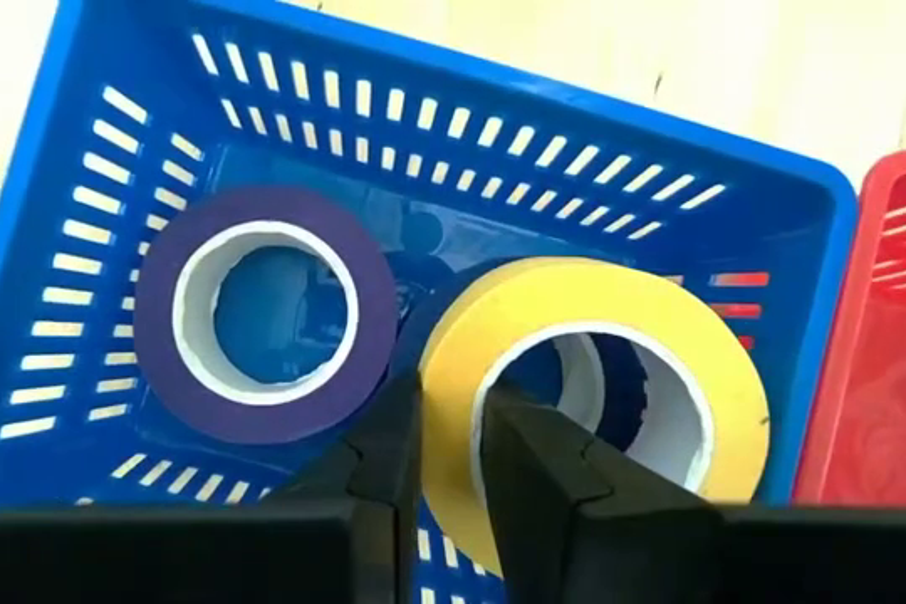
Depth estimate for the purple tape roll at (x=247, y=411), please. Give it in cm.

12.6

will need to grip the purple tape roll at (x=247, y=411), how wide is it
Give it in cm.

6.0

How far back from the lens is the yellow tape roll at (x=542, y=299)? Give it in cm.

9.3

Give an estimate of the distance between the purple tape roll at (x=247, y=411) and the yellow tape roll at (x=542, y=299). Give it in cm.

7.3

